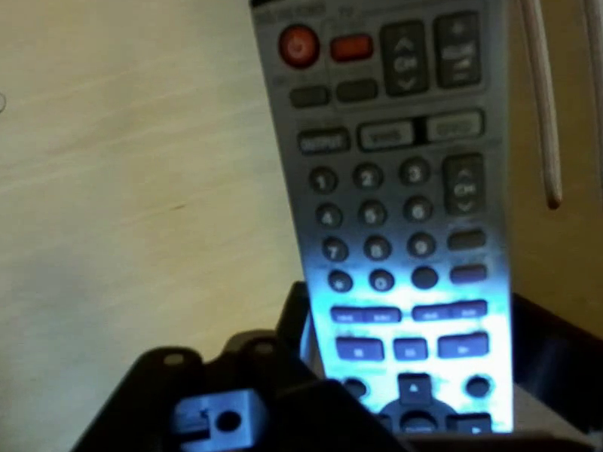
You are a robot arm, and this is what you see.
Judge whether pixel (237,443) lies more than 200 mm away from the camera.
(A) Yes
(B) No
B

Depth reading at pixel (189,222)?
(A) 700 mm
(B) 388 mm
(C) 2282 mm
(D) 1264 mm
B

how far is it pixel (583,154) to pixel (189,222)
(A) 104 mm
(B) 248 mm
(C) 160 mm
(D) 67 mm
B

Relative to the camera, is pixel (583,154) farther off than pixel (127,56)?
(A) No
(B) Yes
A

